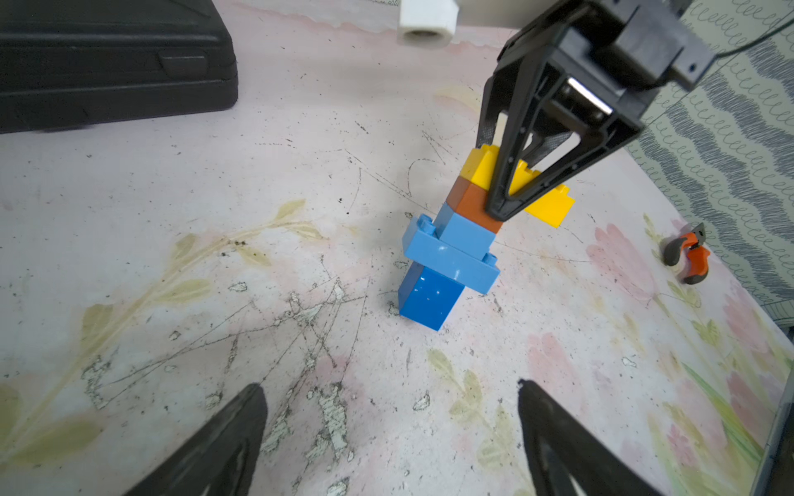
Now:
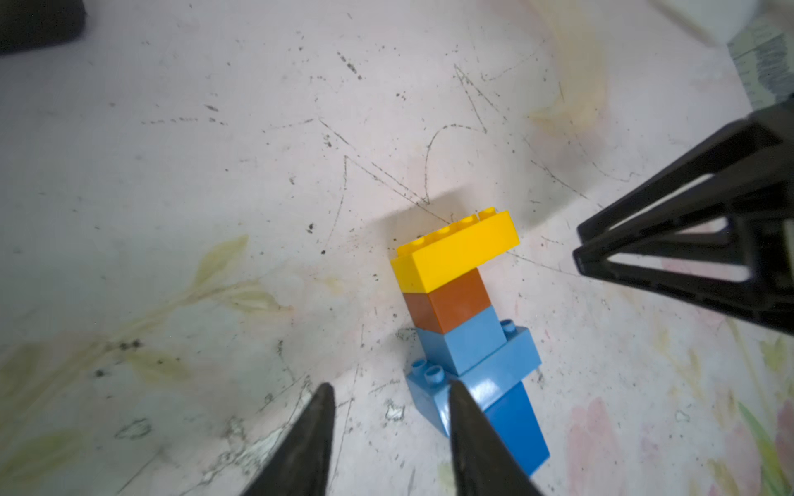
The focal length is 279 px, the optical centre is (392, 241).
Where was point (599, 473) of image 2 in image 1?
[559, 388]
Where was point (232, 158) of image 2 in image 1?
[298, 162]
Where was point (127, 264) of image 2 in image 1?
[242, 204]
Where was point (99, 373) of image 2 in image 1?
[223, 254]
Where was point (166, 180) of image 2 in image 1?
[264, 169]
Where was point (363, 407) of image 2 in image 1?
[373, 302]
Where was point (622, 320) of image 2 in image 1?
[561, 284]
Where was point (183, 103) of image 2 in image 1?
[275, 137]
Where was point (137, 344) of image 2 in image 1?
[243, 243]
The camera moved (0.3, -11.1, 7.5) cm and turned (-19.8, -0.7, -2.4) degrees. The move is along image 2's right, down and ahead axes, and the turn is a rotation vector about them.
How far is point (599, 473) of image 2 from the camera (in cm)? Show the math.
In image 1: (559, 388)
Lens distortion: small, but non-square pixels can throw off triangulation
Estimated depth ~ 18.8 cm
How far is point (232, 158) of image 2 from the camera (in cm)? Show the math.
In image 1: (298, 162)
Lens distortion: small
Corrected for the turn = (298, 162) rotated by (19.8, 0.7, 2.4) degrees = (291, 37)
Disparity in y = 37 - 158 = -121 px
Pixels from centre = 37 - 241 = -204 px
Depth = (focal length * move down - pixels from centre * move ahead) / disparity = (279 * (-11.1) - (-204) * 7.5) / (-121) = (-3096.9 - (-1530)) / (-121) = -1566.9 / (-121) = 12.9 cm
